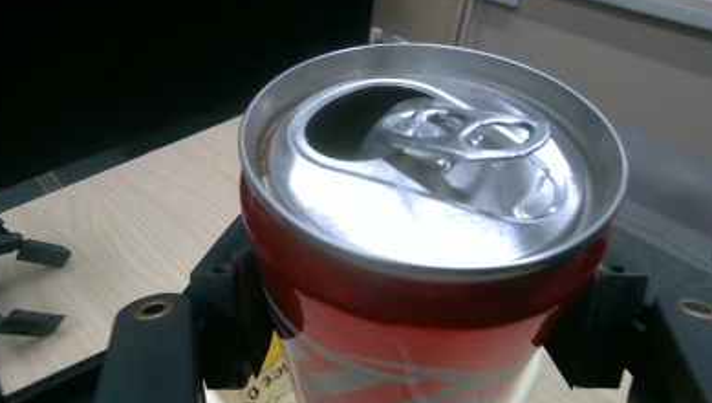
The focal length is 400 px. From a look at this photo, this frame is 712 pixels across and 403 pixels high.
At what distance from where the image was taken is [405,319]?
0.205ft

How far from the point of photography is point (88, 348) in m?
0.352

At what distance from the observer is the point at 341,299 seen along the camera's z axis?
0.064 metres

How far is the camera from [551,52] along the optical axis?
54.73 inches

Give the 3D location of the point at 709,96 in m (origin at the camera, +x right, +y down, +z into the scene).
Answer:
(1.045, -0.311, 1.155)

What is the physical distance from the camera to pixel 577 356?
0.075m

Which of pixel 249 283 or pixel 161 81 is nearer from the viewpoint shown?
pixel 249 283

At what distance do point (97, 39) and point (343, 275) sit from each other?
90.2 cm

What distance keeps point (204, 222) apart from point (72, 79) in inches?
20.32

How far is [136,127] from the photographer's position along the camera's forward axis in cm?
88.6

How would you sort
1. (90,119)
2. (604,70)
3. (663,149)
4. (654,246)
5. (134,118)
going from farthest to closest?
1. (663,149)
2. (654,246)
3. (604,70)
4. (134,118)
5. (90,119)

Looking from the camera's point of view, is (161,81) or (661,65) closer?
(161,81)

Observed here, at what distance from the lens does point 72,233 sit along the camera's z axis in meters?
0.444

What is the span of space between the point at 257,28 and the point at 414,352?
1.116m

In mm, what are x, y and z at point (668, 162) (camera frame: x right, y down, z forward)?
(1433, -180, 1788)

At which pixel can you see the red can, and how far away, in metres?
[412,283], 0.060 metres

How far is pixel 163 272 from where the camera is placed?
415mm

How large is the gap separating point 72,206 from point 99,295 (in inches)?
5.83
